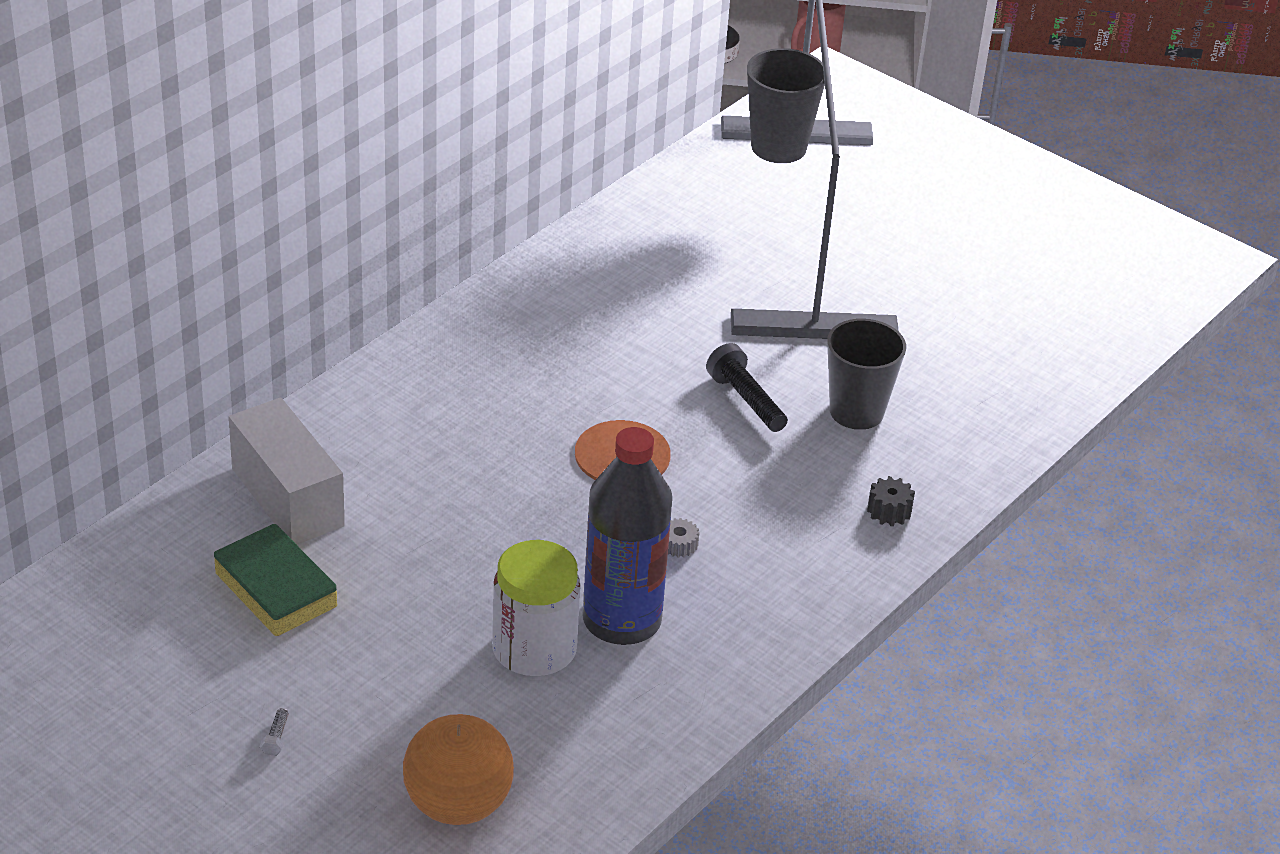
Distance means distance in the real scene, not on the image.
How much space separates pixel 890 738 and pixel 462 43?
1202 mm

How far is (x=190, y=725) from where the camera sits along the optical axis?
1978 millimetres

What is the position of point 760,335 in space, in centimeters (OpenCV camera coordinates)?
(11.5, -8.7, 238.6)

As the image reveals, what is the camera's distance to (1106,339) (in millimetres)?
2415

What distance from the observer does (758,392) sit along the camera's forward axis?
228.4 centimetres

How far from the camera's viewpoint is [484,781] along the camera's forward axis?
6.143ft

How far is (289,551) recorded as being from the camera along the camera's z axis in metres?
2.096

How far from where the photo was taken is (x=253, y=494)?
2180 millimetres

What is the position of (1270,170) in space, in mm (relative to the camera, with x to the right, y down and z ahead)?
(1080, -439, 4288)

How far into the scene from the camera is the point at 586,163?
9.122 ft

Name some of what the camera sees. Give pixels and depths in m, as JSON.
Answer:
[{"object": "block", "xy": [287, 470], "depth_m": 2.118}, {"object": "cup", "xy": [783, 102], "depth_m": 2.387}]

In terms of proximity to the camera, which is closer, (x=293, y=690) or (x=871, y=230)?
(x=293, y=690)

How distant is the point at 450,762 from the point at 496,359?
1.863 ft

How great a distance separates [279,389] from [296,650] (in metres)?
0.526

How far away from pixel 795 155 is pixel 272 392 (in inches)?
22.55

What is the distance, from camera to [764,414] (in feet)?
7.437

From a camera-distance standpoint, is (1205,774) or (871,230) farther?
(1205,774)

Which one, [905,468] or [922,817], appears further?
[922,817]
